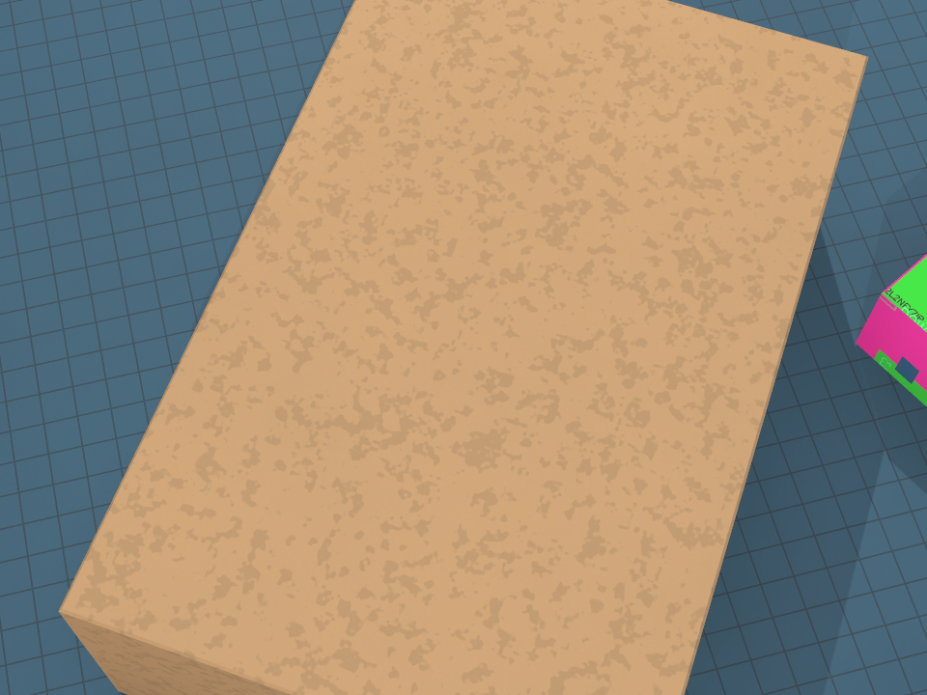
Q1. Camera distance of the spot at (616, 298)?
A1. 44.3 cm

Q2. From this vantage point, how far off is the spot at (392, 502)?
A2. 41.5 cm

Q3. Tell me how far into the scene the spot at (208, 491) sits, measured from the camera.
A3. 41.6 cm

